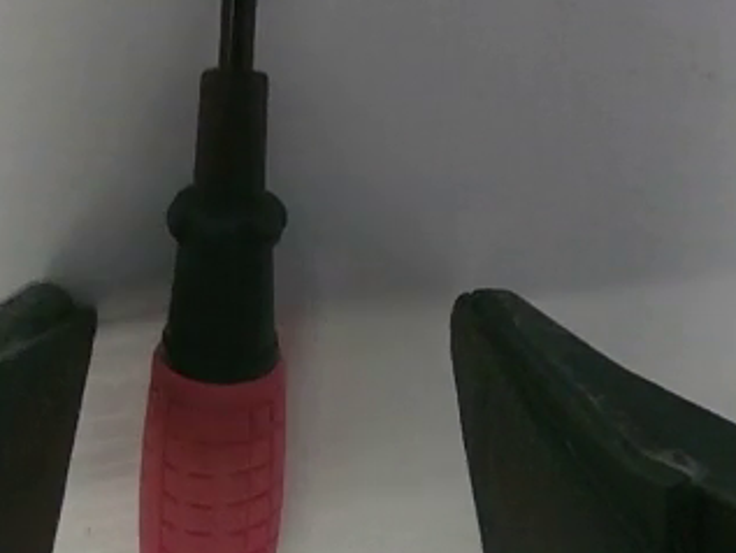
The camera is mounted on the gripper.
Estimate the camera's range to point (316, 33). Report lengths in millimetres. Tell me briefly. Answer: Point (316, 33) appears at a camera distance of 131 mm.
Point (242, 489) or point (437, 440): which one is farther away from the camera? Tell me briefly. Answer: Measured from the camera, the farther of point (242, 489) and point (437, 440) is point (437, 440).
Work out how far point (316, 33) is from point (282, 147). Report lengths in millimetres. Tell me briefly. Answer: Point (282, 147) lies at a distance from point (316, 33) of about 17 mm.
Would you say point (249, 345) or point (446, 535) is farther from the camera? Tell me briefly. Answer: Of the pair point (249, 345) and point (446, 535), the one farther out is point (446, 535).
